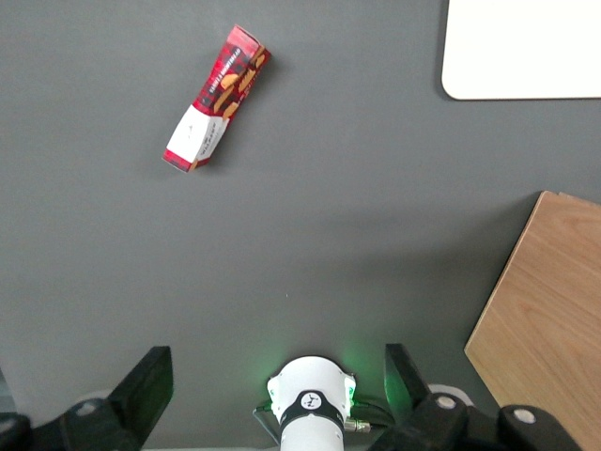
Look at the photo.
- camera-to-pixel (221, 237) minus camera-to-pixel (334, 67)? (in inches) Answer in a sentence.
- The depth of pixel (221, 237) minus the depth of pixel (334, 67) comes out to 3.9 in.
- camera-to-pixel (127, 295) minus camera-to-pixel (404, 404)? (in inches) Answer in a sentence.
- The depth of pixel (127, 295) minus the depth of pixel (404, 404) comes out to 23.8 in.
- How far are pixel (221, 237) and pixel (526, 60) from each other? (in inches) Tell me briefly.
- The distance from pixel (221, 237) to pixel (526, 60) is 23.0 in.
